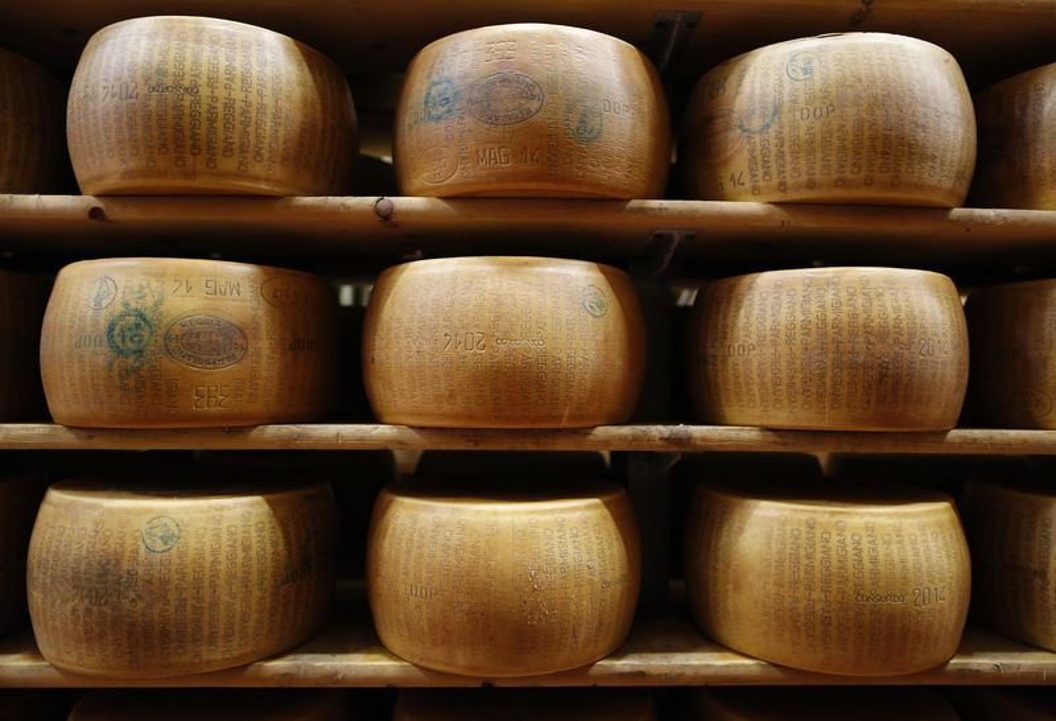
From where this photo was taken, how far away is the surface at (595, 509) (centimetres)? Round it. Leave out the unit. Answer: 118
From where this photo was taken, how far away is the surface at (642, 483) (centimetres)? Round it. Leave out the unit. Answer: 151
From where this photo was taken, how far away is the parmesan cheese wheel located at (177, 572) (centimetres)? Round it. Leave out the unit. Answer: 111
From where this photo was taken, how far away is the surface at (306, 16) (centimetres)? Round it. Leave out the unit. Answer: 126
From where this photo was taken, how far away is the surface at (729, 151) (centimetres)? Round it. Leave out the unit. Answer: 122
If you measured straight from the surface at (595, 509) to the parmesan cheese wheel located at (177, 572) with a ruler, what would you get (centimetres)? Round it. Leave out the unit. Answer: 59
